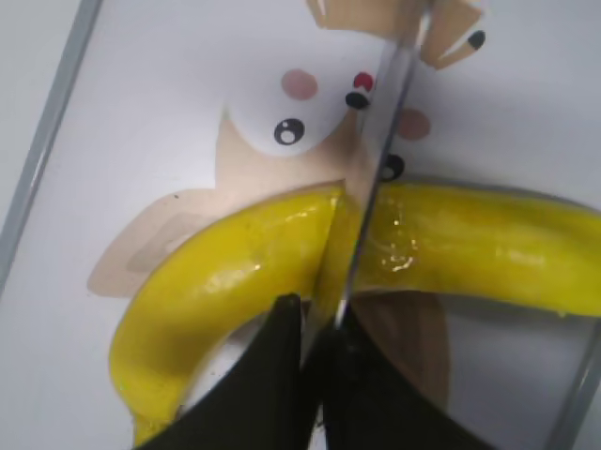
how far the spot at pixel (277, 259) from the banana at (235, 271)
1.2 cm
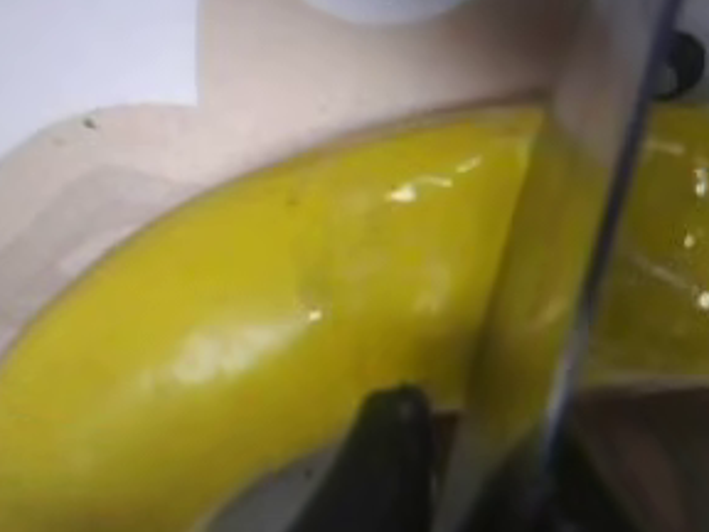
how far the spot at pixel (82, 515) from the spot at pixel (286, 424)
2.4 cm
